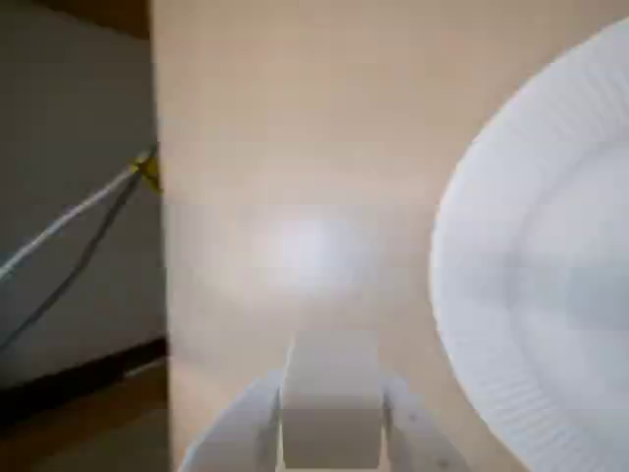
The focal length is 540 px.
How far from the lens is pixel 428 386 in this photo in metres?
0.233

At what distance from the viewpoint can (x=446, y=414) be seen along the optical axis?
0.230 metres
